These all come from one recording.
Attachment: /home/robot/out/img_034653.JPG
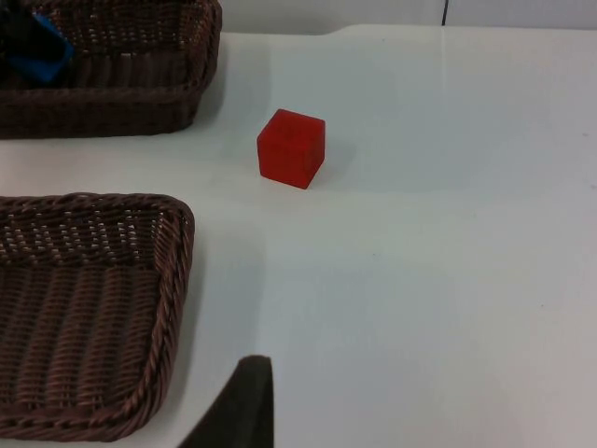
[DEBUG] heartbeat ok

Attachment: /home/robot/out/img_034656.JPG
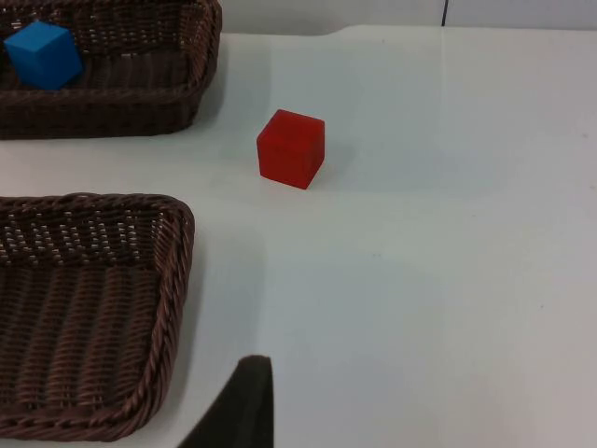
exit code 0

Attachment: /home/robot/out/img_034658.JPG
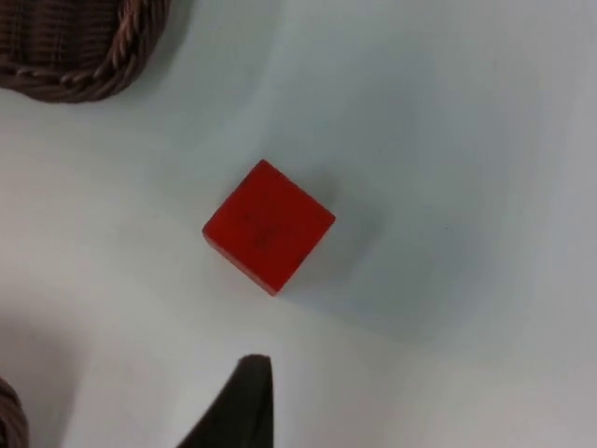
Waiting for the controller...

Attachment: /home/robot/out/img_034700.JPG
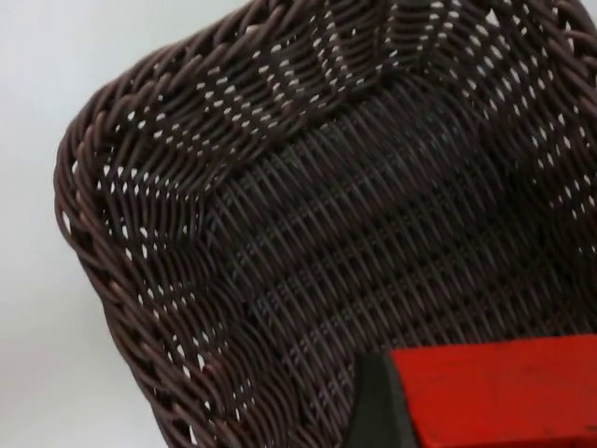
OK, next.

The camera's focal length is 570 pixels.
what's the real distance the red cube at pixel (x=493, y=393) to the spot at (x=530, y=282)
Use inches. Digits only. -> 6.0
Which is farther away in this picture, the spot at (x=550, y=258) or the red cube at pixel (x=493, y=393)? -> spot at (x=550, y=258)
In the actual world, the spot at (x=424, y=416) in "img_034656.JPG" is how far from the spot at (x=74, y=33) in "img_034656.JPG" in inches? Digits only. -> 22.4
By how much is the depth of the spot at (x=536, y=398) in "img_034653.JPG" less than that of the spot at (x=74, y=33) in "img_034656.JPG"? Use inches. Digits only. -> 10.5
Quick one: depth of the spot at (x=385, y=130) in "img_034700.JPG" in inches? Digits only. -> 9.6
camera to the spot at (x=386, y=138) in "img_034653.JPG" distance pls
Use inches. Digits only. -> 23.0
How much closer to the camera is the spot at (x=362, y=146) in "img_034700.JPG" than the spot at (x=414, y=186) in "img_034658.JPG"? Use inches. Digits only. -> 4.0
